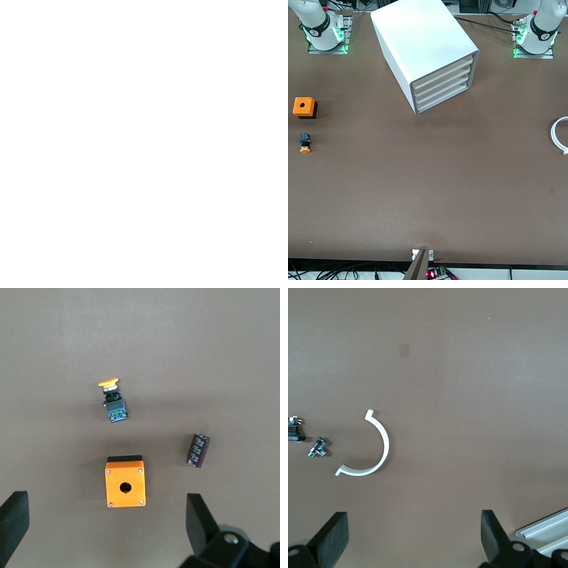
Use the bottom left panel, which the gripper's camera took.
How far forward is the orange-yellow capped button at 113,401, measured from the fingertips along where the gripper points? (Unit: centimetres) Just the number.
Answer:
34.6
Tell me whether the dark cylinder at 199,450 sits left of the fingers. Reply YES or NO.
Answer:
NO.
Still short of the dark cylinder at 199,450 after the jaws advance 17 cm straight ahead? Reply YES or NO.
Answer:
YES.
